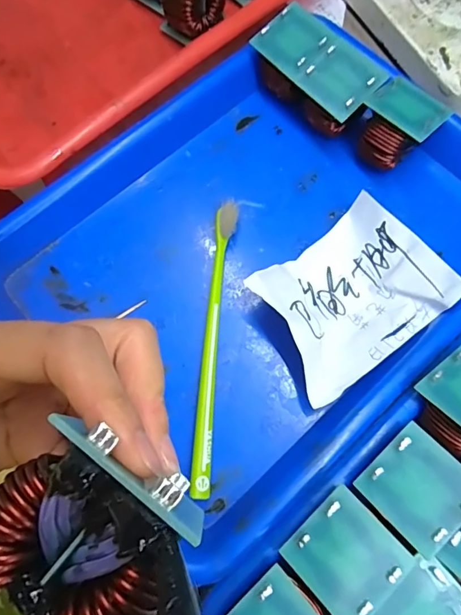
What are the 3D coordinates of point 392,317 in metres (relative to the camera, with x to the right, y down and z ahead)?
(0.104, 0.006, 0.284)

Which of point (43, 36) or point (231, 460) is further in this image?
point (43, 36)

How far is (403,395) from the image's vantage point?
9.92 inches

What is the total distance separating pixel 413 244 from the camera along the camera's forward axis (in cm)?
28.0

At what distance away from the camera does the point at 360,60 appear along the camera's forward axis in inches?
11.98

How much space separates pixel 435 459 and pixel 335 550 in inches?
2.60

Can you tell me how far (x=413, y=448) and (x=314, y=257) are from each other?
5.47 inches

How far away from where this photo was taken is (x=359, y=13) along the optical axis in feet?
1.216

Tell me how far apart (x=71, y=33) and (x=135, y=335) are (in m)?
0.362

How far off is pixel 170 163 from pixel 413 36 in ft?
0.692

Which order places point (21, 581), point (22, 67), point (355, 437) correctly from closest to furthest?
point (21, 581) → point (355, 437) → point (22, 67)

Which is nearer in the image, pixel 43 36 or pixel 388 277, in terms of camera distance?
pixel 388 277

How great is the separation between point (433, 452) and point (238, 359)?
0.124m

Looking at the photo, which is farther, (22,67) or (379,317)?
(22,67)

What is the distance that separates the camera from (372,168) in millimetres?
334

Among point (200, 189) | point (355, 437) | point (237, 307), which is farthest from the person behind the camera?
point (200, 189)

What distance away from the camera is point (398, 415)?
9.74 inches

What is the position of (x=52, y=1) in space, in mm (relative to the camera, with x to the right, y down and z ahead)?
(-159, -274, 404)

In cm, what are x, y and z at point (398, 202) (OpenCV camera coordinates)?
(12.6, -7.9, 33.0)

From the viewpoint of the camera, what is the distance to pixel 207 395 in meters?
0.276

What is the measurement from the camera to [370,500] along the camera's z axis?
223 millimetres

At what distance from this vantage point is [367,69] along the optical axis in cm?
30.1

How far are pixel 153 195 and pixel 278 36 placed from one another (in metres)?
0.146
